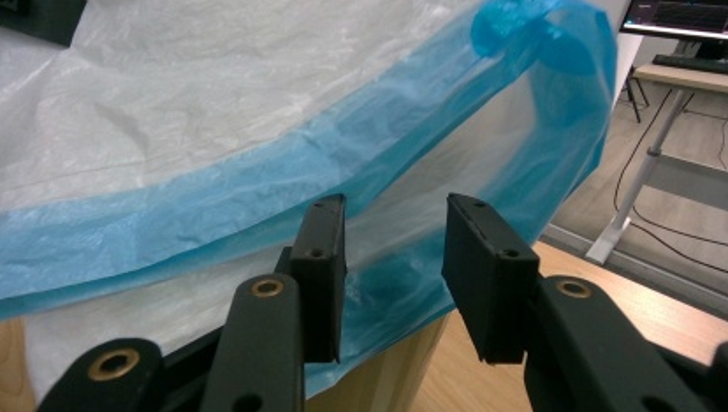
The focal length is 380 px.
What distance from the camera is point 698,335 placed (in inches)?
15.03

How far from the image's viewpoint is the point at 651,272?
1.503 m

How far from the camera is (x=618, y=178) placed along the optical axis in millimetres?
2200

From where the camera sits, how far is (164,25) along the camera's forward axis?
0.564 ft

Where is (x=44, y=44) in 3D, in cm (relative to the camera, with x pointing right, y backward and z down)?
(-14.1, -16.7, -7.1)

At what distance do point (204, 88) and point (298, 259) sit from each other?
13.0 centimetres

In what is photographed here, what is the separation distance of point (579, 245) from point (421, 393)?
5.115ft

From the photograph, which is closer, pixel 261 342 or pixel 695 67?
pixel 261 342

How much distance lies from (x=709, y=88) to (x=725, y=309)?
80.6cm

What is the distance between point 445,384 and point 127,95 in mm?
296

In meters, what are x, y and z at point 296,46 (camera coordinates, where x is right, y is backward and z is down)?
(-0.031, -0.175, -0.073)

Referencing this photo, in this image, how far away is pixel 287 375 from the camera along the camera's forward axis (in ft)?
0.159

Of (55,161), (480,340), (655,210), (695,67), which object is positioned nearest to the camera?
(480,340)

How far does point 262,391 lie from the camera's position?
0.150 ft

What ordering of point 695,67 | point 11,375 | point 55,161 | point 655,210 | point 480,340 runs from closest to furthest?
point 480,340
point 55,161
point 11,375
point 695,67
point 655,210

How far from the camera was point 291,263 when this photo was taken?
0.232 feet

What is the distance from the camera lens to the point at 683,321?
1.300 ft

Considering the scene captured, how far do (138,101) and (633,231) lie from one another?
208.7 centimetres

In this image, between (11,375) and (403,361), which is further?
(11,375)

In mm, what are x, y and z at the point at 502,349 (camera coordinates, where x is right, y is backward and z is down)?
(28, -78, 29)

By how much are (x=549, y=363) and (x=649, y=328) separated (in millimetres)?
421

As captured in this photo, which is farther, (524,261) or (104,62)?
(104,62)

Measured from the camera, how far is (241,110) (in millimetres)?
166
